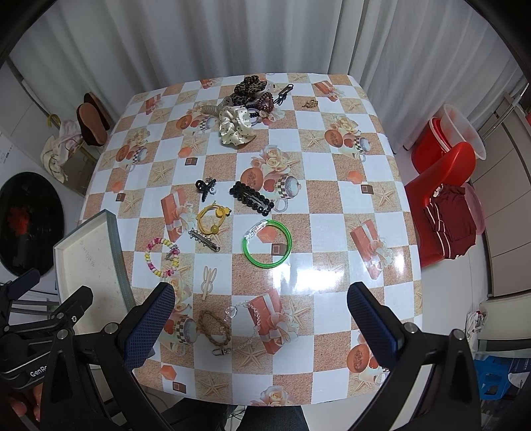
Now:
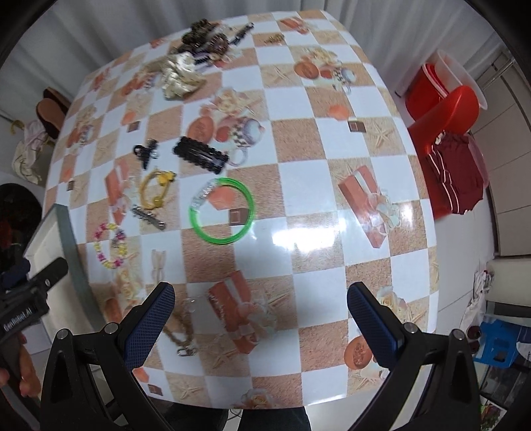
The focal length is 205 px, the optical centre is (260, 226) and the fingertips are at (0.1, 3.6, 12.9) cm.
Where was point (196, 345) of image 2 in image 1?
[231, 345]
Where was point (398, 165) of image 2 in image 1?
[395, 219]
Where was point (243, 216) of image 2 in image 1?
[282, 249]
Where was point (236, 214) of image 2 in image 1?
[277, 247]
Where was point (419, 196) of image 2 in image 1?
[408, 242]
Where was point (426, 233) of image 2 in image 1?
[412, 270]
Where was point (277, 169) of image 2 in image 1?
[308, 218]
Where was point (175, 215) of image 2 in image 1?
[228, 242]
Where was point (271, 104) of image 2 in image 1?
[307, 166]
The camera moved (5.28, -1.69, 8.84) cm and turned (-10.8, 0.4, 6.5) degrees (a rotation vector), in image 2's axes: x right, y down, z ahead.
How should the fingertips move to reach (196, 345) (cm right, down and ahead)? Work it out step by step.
Match in image 1: (231, 345)
Lens distortion: too large to triangulate
Estimated depth ≈ 22.1 cm
Right of the camera ≈ -8.1 cm
Down from the camera ≈ 15.3 cm
Offset = (right, down, depth) - fingertips = (-8.1, 15.3, 22.1) - (0.1, 3.6, 12.9) = (-8.2, 11.7, 9.2) cm
Between the fingers? no
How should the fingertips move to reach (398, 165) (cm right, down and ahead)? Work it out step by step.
Match in image 1: (395, 219)
Lens distortion: too large to triangulate
Estimated depth ≈ 22.7 cm
Right of the camera ≈ 19.2 cm
Down from the camera ≈ -8.5 cm
Offset = (right, down, depth) - fingertips = (19.2, -8.5, 22.7) - (0.1, 3.6, 12.9) = (19.1, -12.1, 9.8) cm
Between the fingers? no
